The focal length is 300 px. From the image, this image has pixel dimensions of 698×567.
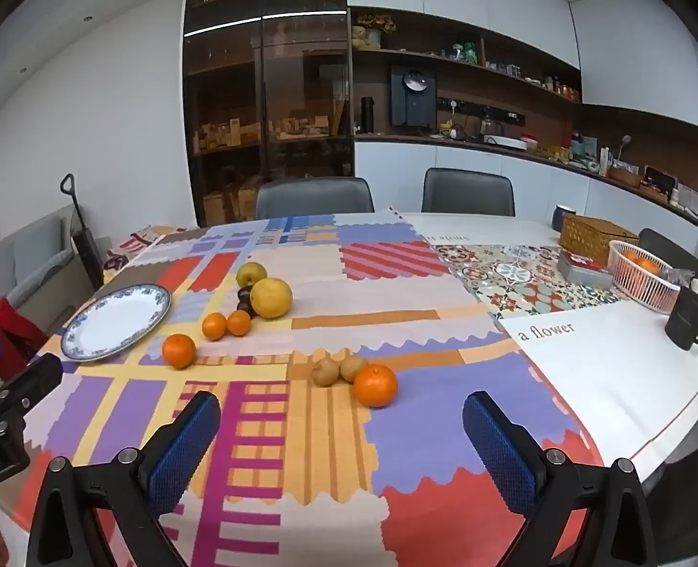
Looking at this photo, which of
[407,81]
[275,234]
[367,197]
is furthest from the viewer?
[407,81]

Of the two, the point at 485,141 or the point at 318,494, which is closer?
the point at 318,494

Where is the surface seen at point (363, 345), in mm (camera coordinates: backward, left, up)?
(-324, -17, -69)

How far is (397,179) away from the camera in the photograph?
1.294 m

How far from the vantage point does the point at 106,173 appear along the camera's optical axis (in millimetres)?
1390

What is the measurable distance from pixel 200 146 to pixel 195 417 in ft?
5.185

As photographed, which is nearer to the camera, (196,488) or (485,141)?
(196,488)

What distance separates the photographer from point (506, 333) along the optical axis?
326 millimetres

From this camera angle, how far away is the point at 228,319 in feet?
1.093

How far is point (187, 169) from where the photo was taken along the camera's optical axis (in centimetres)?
123.2

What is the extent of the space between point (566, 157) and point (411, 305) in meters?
2.034

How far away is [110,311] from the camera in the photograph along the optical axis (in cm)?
38.2

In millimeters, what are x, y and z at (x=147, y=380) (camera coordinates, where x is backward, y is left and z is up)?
(-264, 228, -105)

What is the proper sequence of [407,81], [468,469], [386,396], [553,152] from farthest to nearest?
[553,152], [407,81], [386,396], [468,469]

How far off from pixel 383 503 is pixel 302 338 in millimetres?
212

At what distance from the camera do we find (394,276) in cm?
47.8

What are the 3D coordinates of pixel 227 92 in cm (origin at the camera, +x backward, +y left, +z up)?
(-119.5, 61.1, 100.0)

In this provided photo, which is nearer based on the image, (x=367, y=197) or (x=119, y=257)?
(x=367, y=197)

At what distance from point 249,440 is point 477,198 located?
105.1 centimetres

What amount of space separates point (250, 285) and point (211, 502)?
311 millimetres

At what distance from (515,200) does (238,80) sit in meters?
1.571

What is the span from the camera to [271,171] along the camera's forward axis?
1316mm

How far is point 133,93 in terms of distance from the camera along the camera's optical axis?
3.956 feet
